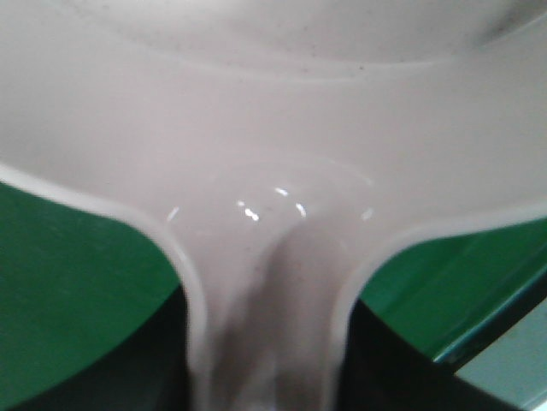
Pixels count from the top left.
Is the spot at pixel (303, 169) more than 5 centimetres from where the picture was taken? (yes/no) -> yes
Is the spot at pixel (390, 35) more than 30 centimetres from where the picture was taken? (yes/no) -> no
Is the spot at pixel (385, 202) more than 6 centimetres from where the picture was taken? (yes/no) -> yes
Is the spot at pixel (182, 354) more than 4.8 centimetres from where the picture was taken? (yes/no) -> yes
Is the spot at pixel (290, 326) more than 6.4 centimetres from where the picture was taken? (yes/no) -> yes
Is the spot at pixel (290, 300) more than 20 centimetres from where the picture was taken? (yes/no) -> no
How far from the camera would you say the spot at pixel (211, 390) is? -> 8.3 centimetres
